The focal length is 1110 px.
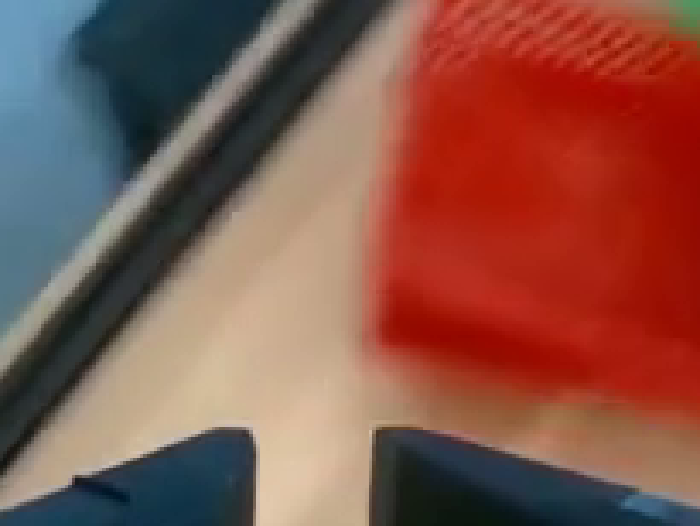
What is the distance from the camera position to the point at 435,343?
389 millimetres

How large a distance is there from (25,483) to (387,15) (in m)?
0.250

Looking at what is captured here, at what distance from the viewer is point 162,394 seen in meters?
0.430

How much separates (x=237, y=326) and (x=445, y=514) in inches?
13.99

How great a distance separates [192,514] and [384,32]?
43.0cm

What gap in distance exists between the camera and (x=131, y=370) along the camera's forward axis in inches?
17.06

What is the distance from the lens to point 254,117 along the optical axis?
45.9 centimetres

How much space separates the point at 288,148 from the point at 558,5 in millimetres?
122

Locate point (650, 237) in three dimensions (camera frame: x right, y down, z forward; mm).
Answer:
(113, -9, 442)

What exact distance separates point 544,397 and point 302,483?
97 mm

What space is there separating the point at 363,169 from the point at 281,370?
0.303ft

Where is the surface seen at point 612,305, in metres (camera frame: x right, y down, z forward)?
(0.096, 0.016, 0.429)

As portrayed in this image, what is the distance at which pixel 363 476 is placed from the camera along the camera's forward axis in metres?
0.418

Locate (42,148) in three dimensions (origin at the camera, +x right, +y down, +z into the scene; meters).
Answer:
(-0.414, -0.153, 1.449)

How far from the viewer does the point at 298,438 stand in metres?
0.423

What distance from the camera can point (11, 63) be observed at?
4.935 ft

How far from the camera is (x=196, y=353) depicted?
436mm

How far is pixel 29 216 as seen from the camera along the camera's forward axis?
140.8 cm
